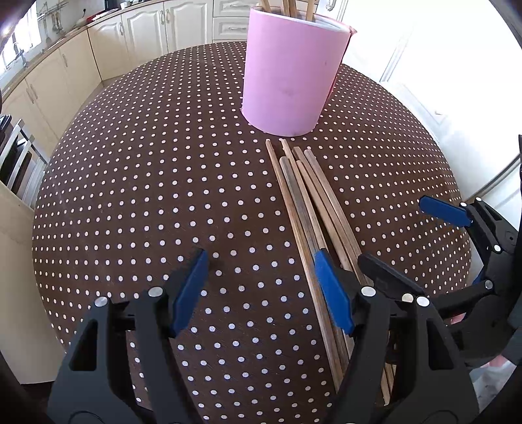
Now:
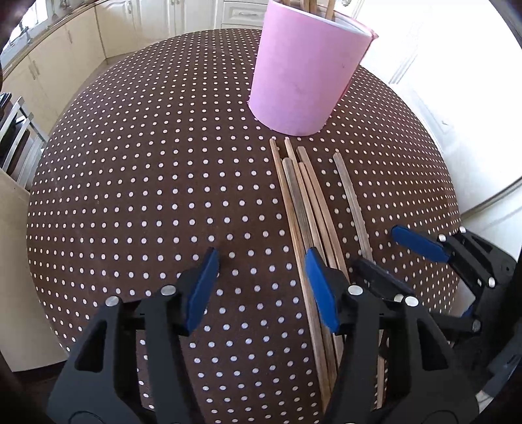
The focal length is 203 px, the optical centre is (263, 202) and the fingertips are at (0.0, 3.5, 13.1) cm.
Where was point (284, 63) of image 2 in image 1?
[270, 67]
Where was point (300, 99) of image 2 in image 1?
[290, 100]
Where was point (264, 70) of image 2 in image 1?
[252, 76]
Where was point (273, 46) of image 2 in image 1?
[258, 52]
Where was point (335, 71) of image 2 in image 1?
[319, 69]
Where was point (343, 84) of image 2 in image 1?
[329, 81]
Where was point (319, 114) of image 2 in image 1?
[309, 114]
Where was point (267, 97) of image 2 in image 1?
[258, 102]
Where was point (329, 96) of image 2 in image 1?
[317, 95]
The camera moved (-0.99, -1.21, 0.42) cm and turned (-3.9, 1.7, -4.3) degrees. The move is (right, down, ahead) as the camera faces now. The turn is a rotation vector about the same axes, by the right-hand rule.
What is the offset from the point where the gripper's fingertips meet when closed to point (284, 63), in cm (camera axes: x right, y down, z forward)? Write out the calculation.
Match in image 1: (270, 67)
Lens distortion: too large to triangulate
Depth by eye ≈ 12.4 cm
Right of the camera ≈ 1.5 cm
Down from the camera ≈ -10.3 cm
Offset = (right, down, depth) − fingertips = (1.5, -10.3, 12.4) − (0.0, 3.5, 13.1) = (1.5, -13.8, -0.7) cm
Is that point where the fingertips would close? no
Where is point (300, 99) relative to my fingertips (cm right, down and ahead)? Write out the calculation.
Match in image 1: (290, 100)
Lens distortion: large, but it mostly cancels out here
Without the rotation = (290, 100) rotated by (3.9, -1.7, 4.3) degrees = (293, 85)
Disparity in y = 85 − 99 = -14 px
Pixels from centre = 85 − 202 = -117 px
Depth = (focal length × move down − pixels from centre × move ahead) ÷ disparity = (203 × (-1.21) − (-117) × 0.42) ÷ (-14) = (-245.63 − (-49.14)) ÷ (-14) = -196.49 ÷ (-14) = 14.0 cm
Right of the camera ≈ 2.8 cm
Down from the camera ≈ -7.9 cm
Offset = (right, down, depth) − fingertips = (2.8, -7.9, 14.0) − (0.0, 3.5, 13.1) = (2.8, -11.4, 0.9) cm
Is that point where the fingertips would close? no
